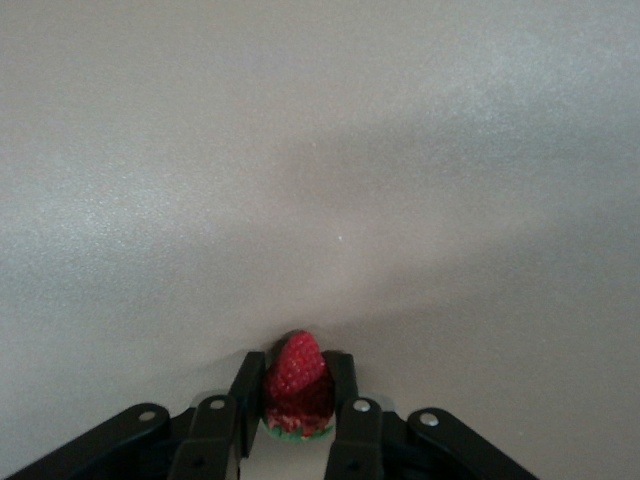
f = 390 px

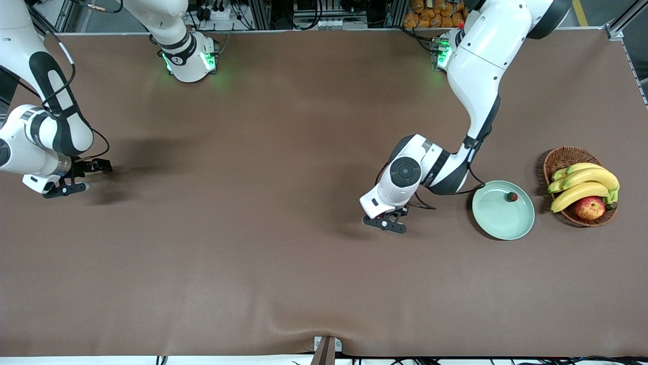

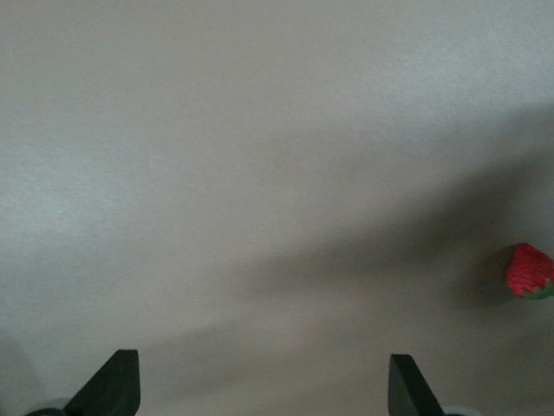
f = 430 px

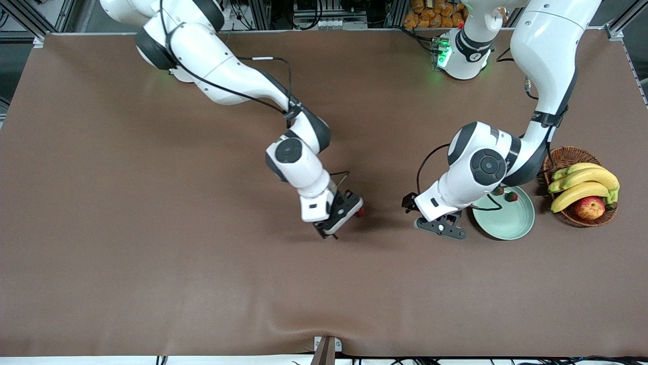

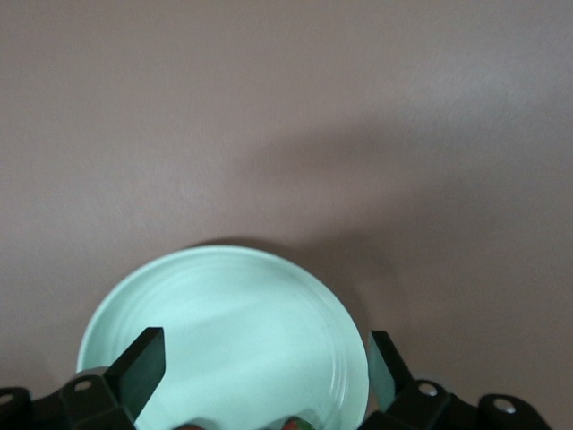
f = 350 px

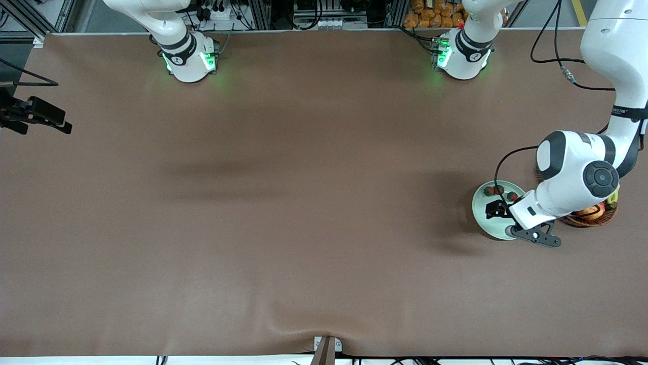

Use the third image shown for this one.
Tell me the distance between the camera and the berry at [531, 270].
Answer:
That's 10.1 in.
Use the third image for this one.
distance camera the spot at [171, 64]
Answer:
Somewhere near 10.0 in.
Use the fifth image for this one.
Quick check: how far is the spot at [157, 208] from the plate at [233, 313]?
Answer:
Approximately 3.7 in.
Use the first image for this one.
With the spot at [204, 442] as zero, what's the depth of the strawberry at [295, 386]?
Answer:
The gap is 1.9 in.
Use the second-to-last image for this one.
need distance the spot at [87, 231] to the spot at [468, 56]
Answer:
roughly 11.5 in
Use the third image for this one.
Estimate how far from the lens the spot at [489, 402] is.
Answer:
11.3 in.
